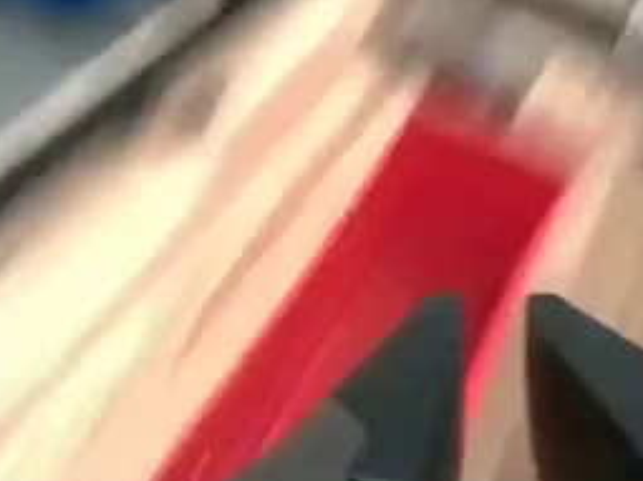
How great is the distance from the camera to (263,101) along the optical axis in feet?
1.836

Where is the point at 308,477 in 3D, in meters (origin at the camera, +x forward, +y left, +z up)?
(0.062, 0.001, -0.017)

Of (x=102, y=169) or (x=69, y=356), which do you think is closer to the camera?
(x=69, y=356)

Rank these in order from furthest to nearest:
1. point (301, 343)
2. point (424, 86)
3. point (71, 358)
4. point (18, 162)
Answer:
point (424, 86) > point (18, 162) > point (71, 358) > point (301, 343)

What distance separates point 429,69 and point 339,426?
1.818 feet

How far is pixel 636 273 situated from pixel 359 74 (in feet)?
0.784

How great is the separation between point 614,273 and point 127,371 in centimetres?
29.7

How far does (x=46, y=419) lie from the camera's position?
41.7 cm

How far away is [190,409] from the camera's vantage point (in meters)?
0.428

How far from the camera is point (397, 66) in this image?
59.8cm

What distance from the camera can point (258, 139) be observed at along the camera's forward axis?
1.768 ft

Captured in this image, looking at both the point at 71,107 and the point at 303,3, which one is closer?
the point at 71,107

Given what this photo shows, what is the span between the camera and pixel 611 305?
1.617 feet

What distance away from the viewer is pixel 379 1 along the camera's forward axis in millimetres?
639

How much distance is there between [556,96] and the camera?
1.968 ft

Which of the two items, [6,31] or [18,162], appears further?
[6,31]

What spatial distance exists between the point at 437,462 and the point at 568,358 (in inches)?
0.97

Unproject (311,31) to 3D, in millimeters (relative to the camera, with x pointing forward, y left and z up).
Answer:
(608, 6, 156)

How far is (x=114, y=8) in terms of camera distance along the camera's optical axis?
72.84 inches

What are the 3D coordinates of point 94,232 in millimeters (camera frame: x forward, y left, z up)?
(483, 126, 5)

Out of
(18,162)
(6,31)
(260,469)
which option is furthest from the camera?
(6,31)

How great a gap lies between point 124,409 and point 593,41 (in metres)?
0.461
